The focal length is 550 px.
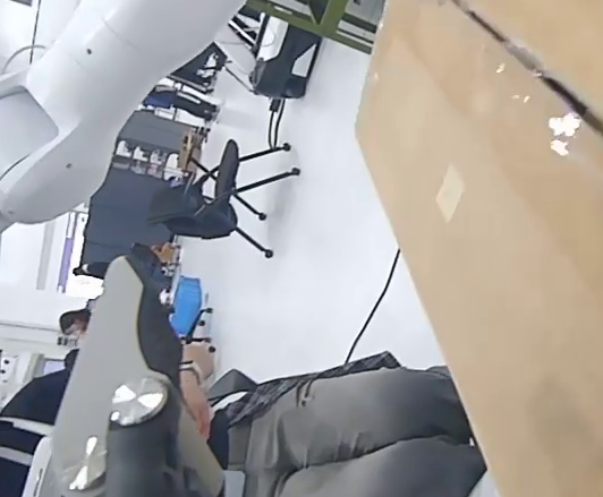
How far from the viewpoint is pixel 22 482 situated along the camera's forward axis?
3.250ft

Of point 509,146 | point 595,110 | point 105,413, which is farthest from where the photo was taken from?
point 509,146

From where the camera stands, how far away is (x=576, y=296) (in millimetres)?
136

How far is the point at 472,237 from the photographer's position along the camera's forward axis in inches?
7.67

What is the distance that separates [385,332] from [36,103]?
59.88 inches

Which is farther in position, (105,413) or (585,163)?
(585,163)

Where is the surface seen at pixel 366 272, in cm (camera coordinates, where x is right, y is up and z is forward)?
(24.2, -11.0, 217.9)

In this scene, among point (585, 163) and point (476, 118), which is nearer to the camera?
point (585, 163)

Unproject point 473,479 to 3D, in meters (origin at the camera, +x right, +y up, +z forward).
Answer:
(0.270, -0.387, 0.852)

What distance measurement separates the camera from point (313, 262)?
2.806m

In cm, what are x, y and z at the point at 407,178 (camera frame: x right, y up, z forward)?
(4.9, 3.3, 26.3)

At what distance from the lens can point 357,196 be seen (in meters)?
2.447

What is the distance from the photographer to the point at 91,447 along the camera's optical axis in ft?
0.287

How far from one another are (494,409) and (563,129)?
0.308 feet

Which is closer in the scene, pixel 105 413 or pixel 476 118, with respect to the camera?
pixel 105 413

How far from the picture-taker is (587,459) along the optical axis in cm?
12.6

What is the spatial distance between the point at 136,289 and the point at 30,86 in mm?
478

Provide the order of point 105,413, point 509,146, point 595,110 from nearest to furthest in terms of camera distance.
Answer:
1. point 105,413
2. point 595,110
3. point 509,146

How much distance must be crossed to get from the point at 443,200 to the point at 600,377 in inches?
4.43

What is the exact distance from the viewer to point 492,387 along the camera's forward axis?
174 millimetres

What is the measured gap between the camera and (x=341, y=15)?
1757 millimetres

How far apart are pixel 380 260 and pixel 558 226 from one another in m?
1.946

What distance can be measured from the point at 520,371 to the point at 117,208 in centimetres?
468.9
